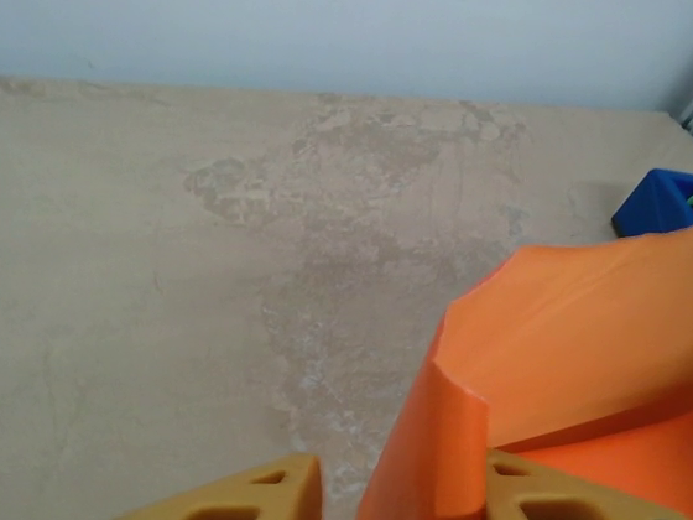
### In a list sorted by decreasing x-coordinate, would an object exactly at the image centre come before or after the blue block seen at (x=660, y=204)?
after

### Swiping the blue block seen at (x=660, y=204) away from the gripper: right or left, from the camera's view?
right

